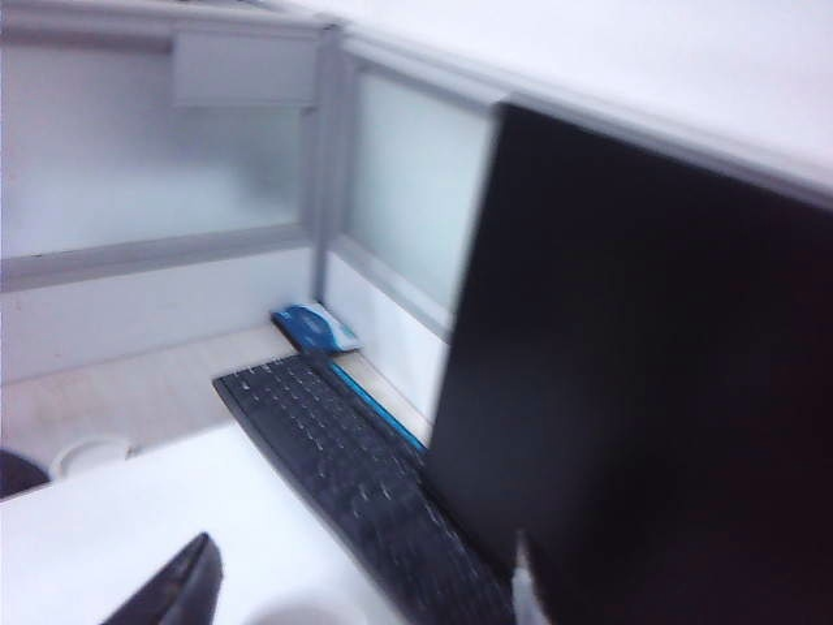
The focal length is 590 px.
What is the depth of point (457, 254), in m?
0.72
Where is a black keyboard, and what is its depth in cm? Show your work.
Pixel: (353, 475)
Edges: (331, 530), (411, 462)
Size in the image = sqrt((411 - 331)**2 + (530 - 462)**2) = 105 px
Real size ~ 11.1 cm
Distance from the camera = focal length * real size / size in the image = 590 * 11.1 / 105 = 62.4 cm
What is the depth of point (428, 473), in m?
0.52
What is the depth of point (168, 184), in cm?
78.7
